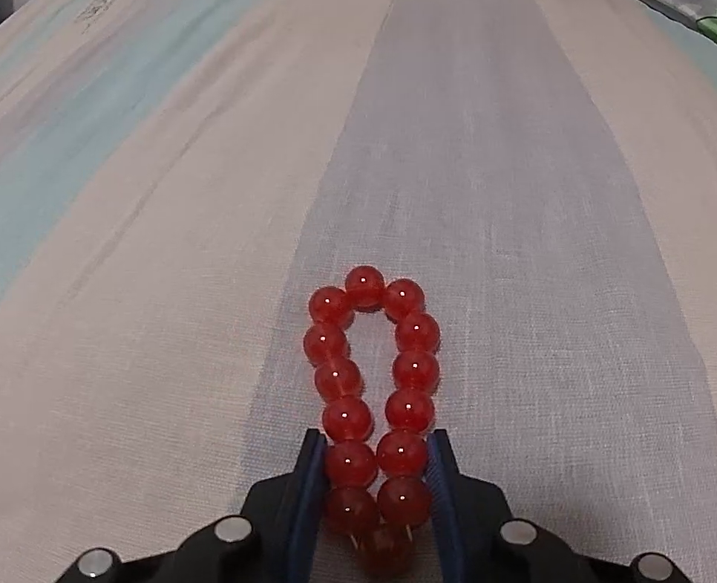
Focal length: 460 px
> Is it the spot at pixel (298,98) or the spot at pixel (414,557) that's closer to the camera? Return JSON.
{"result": "spot at pixel (414,557)"}
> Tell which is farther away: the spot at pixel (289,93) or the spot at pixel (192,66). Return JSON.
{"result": "spot at pixel (192,66)"}
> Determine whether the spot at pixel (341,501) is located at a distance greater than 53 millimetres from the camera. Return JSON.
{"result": true}
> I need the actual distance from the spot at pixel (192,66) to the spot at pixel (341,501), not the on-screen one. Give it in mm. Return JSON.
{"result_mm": 345}
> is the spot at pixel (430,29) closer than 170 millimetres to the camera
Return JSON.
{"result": false}
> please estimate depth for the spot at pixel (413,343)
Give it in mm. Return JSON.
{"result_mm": 133}
